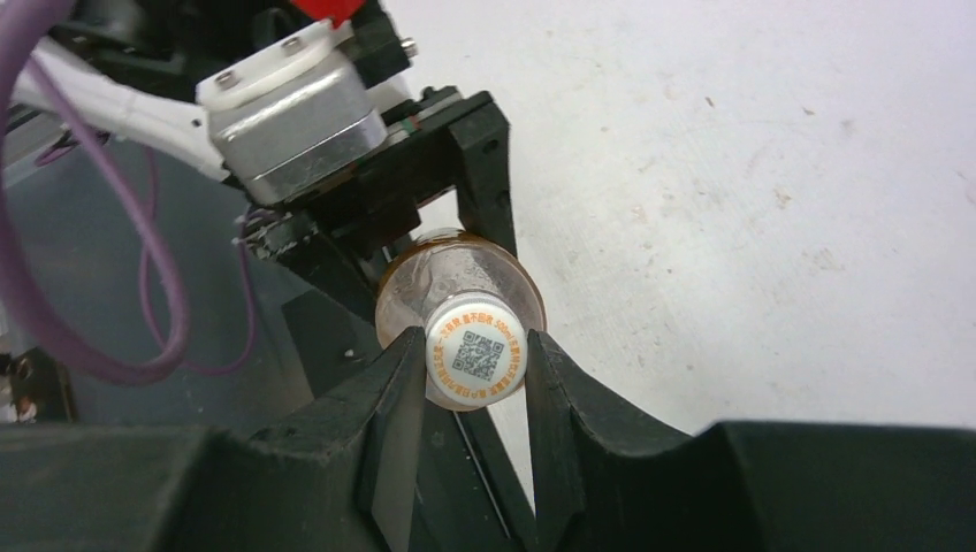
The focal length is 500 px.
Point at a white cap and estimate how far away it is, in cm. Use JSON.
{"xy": [475, 332], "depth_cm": 13.7}
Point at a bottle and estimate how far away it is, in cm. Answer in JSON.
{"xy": [472, 270], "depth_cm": 18.2}
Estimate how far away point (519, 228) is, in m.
0.534
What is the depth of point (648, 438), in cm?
7.1
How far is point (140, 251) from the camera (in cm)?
62.6
